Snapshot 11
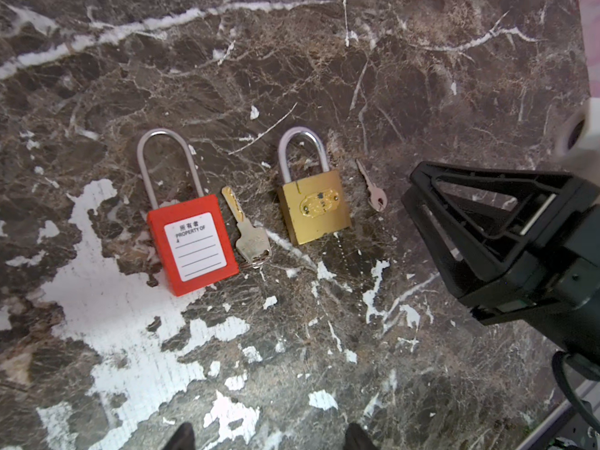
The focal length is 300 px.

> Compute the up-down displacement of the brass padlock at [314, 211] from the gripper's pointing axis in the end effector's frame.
up 0.028 meters
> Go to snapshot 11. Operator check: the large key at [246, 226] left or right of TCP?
left
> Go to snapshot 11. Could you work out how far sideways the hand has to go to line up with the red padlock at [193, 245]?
left 0.039 meters
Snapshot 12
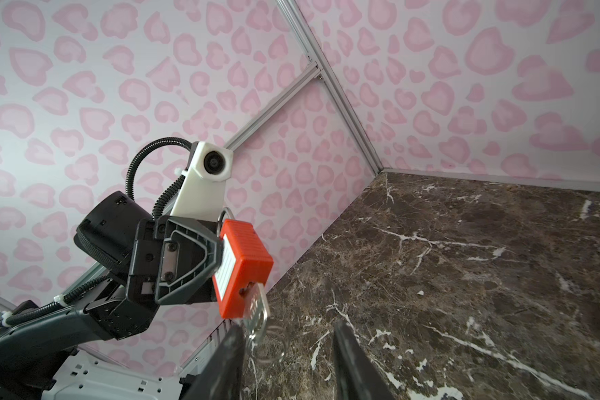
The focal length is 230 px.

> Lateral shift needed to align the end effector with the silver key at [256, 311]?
left 0.014 meters
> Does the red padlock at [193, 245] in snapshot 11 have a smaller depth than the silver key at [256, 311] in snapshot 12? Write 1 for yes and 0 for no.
0
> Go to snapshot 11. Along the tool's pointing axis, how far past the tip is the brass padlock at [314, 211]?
0.137 meters
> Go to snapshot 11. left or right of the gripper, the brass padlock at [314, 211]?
right
